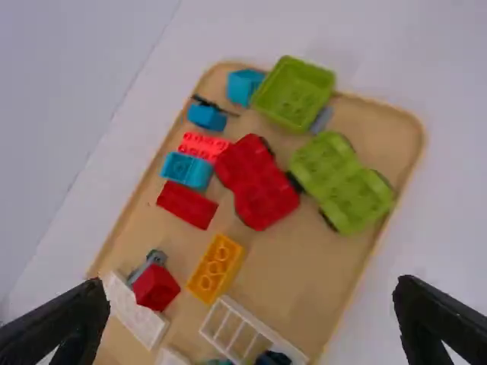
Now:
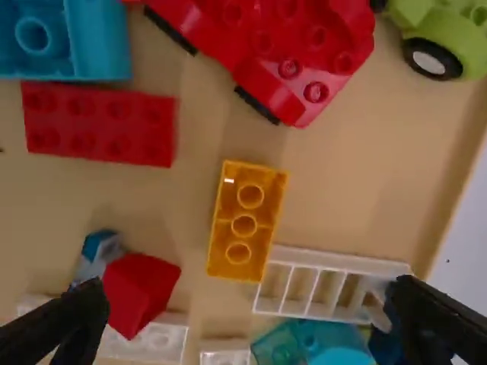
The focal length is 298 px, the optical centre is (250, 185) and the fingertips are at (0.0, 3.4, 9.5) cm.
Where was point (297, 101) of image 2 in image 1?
[255, 217]
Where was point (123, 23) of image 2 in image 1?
[210, 173]
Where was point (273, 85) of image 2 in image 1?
[245, 207]
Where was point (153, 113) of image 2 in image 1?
[202, 204]
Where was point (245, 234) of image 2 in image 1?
[212, 273]
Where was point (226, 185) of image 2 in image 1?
[214, 244]
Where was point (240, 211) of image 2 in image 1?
[214, 259]
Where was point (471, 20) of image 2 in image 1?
[337, 205]
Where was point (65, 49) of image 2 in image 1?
[185, 173]
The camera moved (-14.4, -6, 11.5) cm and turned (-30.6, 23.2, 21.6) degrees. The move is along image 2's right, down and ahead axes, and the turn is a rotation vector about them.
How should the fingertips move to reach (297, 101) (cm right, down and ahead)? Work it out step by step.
In image 1: (255, 217)
Lens distortion: small
Corrected for the turn = (255, 217) rotated by (30.6, -23.2, -21.6) degrees = (102, 69)
Shift in x = 102 - 297 = -195 px
Pixels from centre = 102 - 250 = -148 px
Depth = (focal length * move right - pixels from centre * move ahead) / shift = (298 * (-14.4) - (-148) * 11.5) / (-195) = (-4291.2 - (-1702)) / (-195) = -2589.2 / (-195) = 13.3 cm
Right of the camera = (x - centre x) * depth / focal length = (297 - 250) * 13.3 / 298 = 2.1 cm
Down from the camera = (y - centre y) * depth / focal length = (101 - 185) * 13.3 / 298 = -3.7 cm
From the fingertips = (right, down, depth) - fingertips = (2.1, -3.7, 13.3) - (0.0, 3.4, 9.5) = (2.1, -7.1, 3.8) cm
Is that point where the fingertips would close? no
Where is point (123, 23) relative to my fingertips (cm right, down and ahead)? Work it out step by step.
In image 1: (210, 173)
Lens distortion: small
Corrected for the turn = (210, 173) rotated by (30.6, -23.2, -21.6) degrees = (10, 28)
Shift in x = 10 - 123 = -113 px
Pixels from centre = 10 - 250 = -240 px
Depth = (focal length * move right - pixels from centre * move ahead) / shift = (298 * (-14.4) - (-240) * 11.5) / (-113) = (-4291.2 - (-2760)) / (-113) = -1531.2 / (-113) = 13.6 cm
Right of the camera ≈ -5.8 cm
Down from the camera ≈ -7.6 cm
From the fingertips = (right, down, depth) - fingertips = (-5.8, -7.6, 13.6) - (0.0, 3.4, 9.5) = (-5.8, -11.0, 4.1) cm
Is that point where the fingertips would close? no
